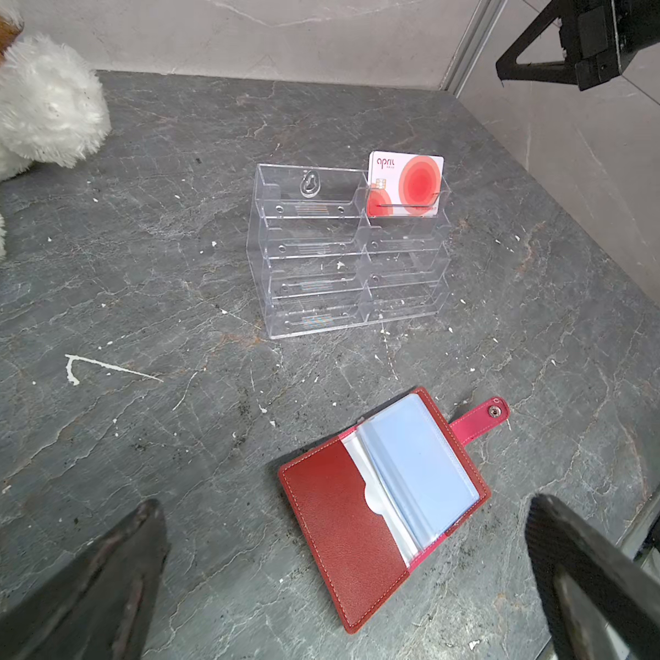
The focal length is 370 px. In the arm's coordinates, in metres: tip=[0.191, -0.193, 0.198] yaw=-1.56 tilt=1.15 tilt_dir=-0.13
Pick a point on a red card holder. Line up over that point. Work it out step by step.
Red card holder: pixel (364, 571)
Going straight down, the gripper lands at: (261, 585)
Gap right in the picture ~ 0.069 m
Gap up in the picture ~ 0.007 m
Picture right, in the arm's axes = (cos(yaw), sin(yaw)) = (cos(-1.56), sin(-1.56)) = (0.011, -1.000)
Picture up, in the arm's axes = (-sin(yaw), cos(yaw)) = (1.000, 0.011)
Move = gap right * picture right + gap up * picture up = 0.069 * (0.011, -1.000) + 0.007 * (1.000, 0.011) = (0.008, -0.069) m
Goal = tip + move = (0.191, -0.193) + (0.008, -0.069) = (0.199, -0.262) m
Distance to move = sqrt(0.008**2 + (-0.069)**2) = 0.069 m
Lined up to begin with (within 0.02 m)? 0.069 >= 0.02, so no
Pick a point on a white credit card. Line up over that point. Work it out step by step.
White credit card: pixel (405, 177)
Going straight down, the gripper lands at: (261, 585)
Gap right in the picture ~ 0.089 m
Gap up in the picture ~ 0.309 m
Picture right, in the arm's axes = (cos(yaw), sin(yaw)) = (cos(-1.56), sin(-1.56)) = (0.011, -1.000)
Picture up, in the arm's axes = (-sin(yaw), cos(yaw)) = (1.000, 0.011)
Move = gap right * picture right + gap up * picture up = 0.089 * (0.011, -1.000) + 0.309 * (1.000, 0.011) = (0.310, -0.086) m
Goal = tip + move = (0.191, -0.193) + (0.310, -0.086) = (0.501, -0.279) m
Distance to move = sqrt(0.310**2 + (-0.086)**2) = 0.322 m
Lined up to begin with (within 0.02 m)? 0.322 >= 0.02, so no
